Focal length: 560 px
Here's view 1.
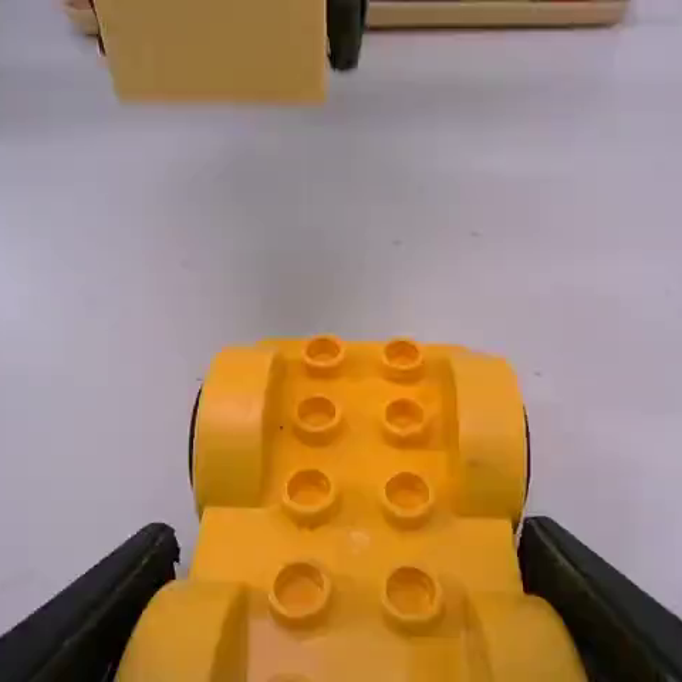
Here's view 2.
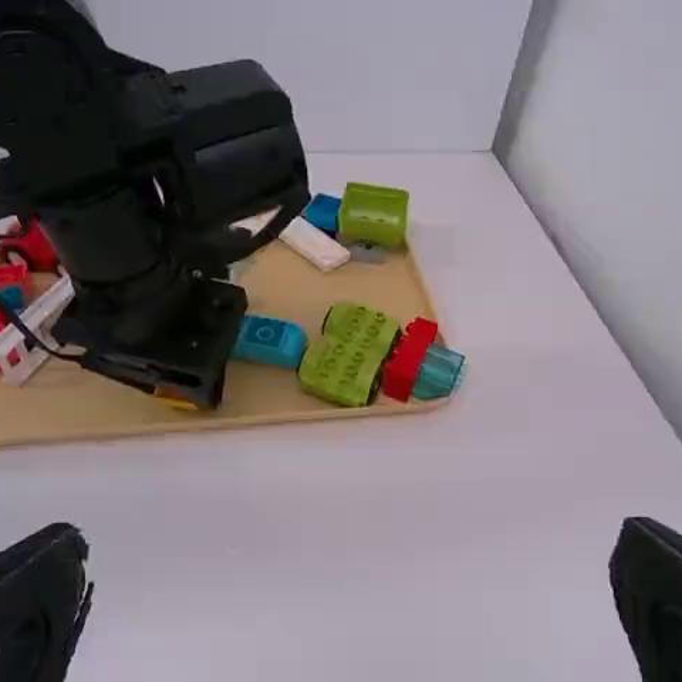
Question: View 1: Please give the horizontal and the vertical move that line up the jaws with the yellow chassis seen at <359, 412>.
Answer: I'd say 0.1 cm to the right and 1.7 cm up.

